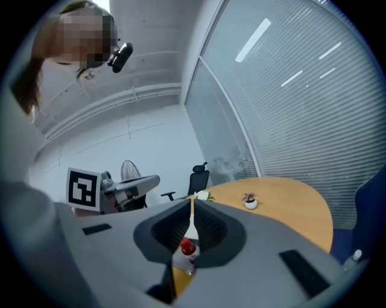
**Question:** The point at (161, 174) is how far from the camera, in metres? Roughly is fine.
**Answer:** 1.8

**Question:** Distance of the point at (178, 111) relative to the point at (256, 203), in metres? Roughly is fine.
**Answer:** 2.3

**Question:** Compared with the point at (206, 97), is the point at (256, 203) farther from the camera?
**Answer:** Nope

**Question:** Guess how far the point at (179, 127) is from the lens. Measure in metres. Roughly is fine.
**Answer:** 2.0

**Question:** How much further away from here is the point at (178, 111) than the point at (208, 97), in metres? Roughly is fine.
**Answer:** 1.0

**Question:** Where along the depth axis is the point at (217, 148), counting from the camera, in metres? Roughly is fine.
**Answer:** 1.3

